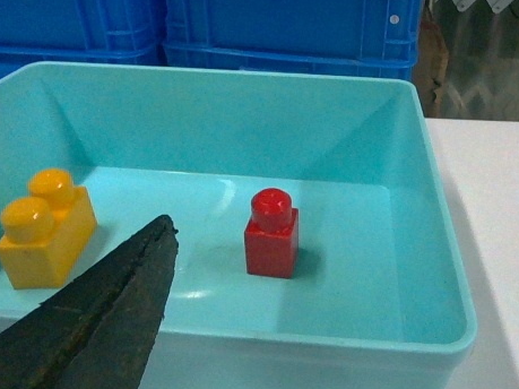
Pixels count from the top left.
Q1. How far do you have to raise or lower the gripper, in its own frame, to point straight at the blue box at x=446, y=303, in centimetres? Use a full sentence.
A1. The TCP, moving up or down in the gripper frame to center on the blue box at x=446, y=303, needs to go 8.9 cm down.

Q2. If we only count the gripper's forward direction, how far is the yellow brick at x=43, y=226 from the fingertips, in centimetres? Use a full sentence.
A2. The axial distance from the jaws to the yellow brick at x=43, y=226 is 12.8 cm.

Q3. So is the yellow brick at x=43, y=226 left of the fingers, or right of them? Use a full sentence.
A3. With respect to the fingers, the yellow brick at x=43, y=226 is located on the left.

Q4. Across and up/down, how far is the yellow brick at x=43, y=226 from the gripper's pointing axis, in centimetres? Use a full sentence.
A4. To line the gripper up with the yellow brick at x=43, y=226 in its own frame, it should move 18.1 cm left and 11.5 cm down.

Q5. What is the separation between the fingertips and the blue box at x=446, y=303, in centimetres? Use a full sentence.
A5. The gap from the gripper tips to the blue box at x=446, y=303 is around 11.3 cm.

